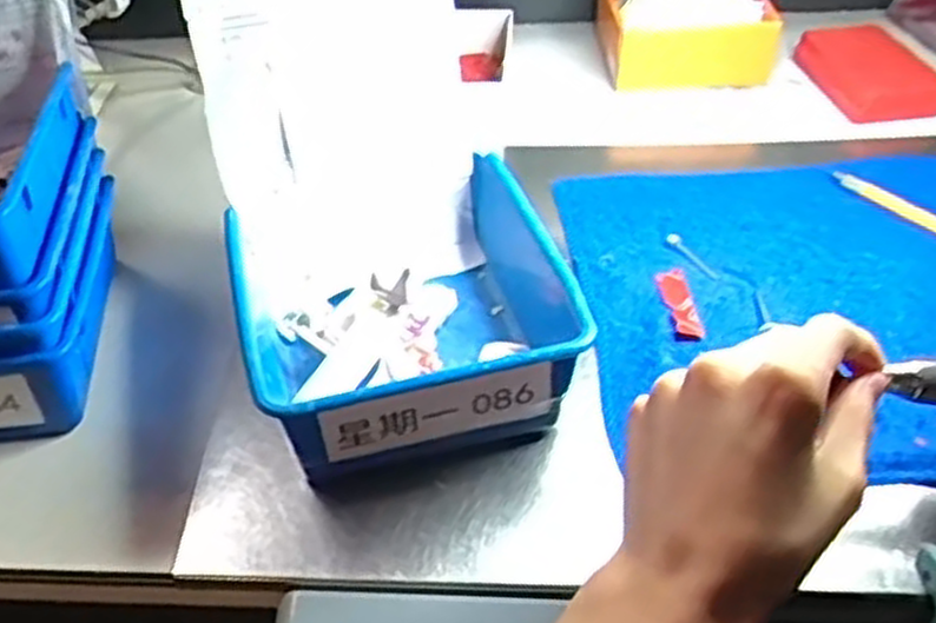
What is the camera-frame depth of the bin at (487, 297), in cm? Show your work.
Edge pixels: (241, 356), (576, 279)
Actual size parallel to the image plane ≈ 18.5 cm
Apparent size = sqrt((576 - 241)^2 + (356 - 279)^2) = 344 px
Focal length ≈ 940 px
Depth = focal length * actual size / apparent size = 940 * 18.5 / 344 = 50.6 cm
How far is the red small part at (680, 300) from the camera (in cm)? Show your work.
Edge pixels: (666, 271), (693, 340)
Actual size parallel to the image plane ≈ 4.3 cm
Apparent size = sqrt((693 - 666)^2 + (340 - 271)^2) = 74 px
Depth = focal length * actual size / apparent size = 940 * 4.3 / 74 = 54.6 cm
